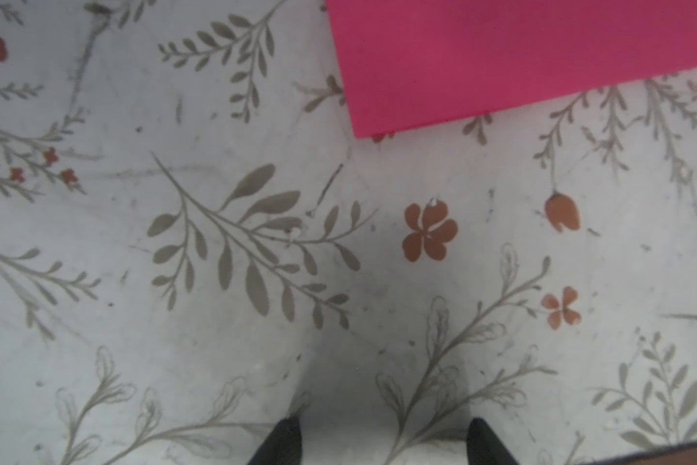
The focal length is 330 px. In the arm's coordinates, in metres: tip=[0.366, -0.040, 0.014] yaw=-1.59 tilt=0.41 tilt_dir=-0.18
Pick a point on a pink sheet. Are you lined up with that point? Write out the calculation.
Pink sheet: at (463, 37)
Going straight down, the gripper lands at: (379, 428)
Offset right in the picture: about 0.022 m
Offset up in the picture: about 0.103 m
Picture right, in the arm's axes = (cos(yaw), sin(yaw)) = (cos(-1.59), sin(-1.59)) = (-0.019, -1.000)
Picture up, in the arm's axes = (-sin(yaw), cos(yaw)) = (1.000, -0.019)
Move = offset right * picture right + offset up * picture up = 0.022 * (-0.019, -1.000) + 0.103 * (1.000, -0.019) = (0.103, -0.024) m
Goal = tip + move = (0.366, -0.040) + (0.103, -0.024) = (0.469, -0.064) m
Distance to move = sqrt(0.103^2 + (-0.024)^2) = 0.106 m
Lined up (within 0.02 m)? 0.106 >= 0.02, so no
